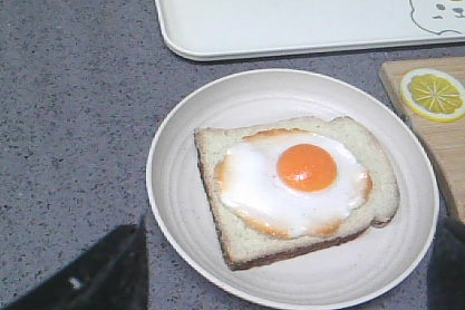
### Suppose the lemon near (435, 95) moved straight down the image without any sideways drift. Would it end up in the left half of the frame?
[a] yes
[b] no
[b]

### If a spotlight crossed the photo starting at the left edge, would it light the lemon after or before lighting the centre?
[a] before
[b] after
[b]

